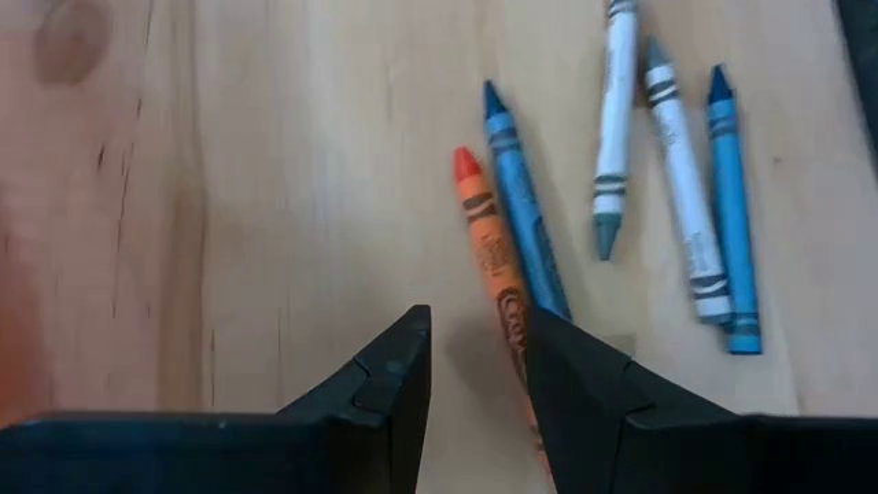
For someone behind the camera facing the same way, is the blue crayon at (730,184) on their left-hand side?
Answer:
No
In image pixels, stepping by dx = x of the orange crayon at (489,231) minus x of the blue crayon at (730,184) moves you which way, right or left?
Answer:
Left
